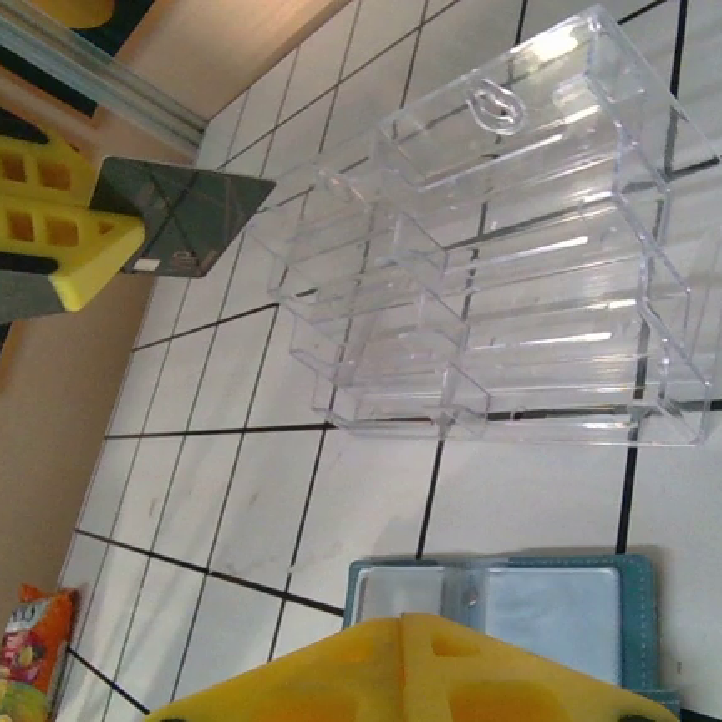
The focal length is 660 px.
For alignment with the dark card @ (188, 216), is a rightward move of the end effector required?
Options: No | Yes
No
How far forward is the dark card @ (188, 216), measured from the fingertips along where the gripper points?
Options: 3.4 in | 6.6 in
6.6 in
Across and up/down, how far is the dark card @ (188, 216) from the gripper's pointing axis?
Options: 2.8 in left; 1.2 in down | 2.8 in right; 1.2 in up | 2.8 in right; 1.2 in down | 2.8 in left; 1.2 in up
2.8 in left; 1.2 in up
